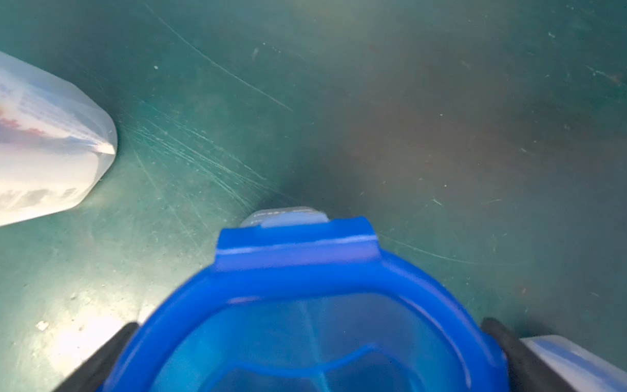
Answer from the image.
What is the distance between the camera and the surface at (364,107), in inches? Depth: 8.6 inches.
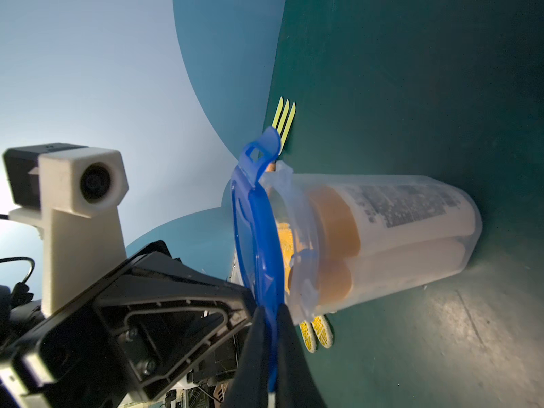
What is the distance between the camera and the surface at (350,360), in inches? Depth: 10.7 inches.
